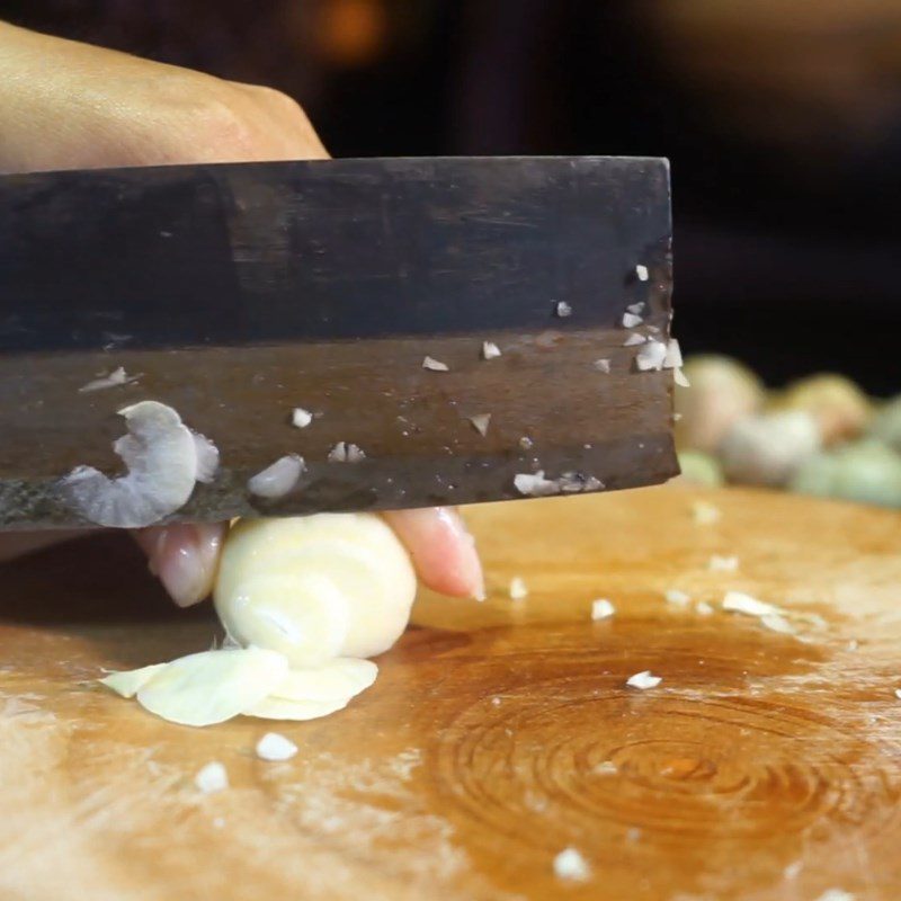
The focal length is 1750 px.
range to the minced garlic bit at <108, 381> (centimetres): 33.5
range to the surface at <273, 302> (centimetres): 33.6
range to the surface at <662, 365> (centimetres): 35.4
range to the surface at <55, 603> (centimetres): 37.8
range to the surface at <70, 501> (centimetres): 33.7
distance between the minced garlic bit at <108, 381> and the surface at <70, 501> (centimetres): 2.5
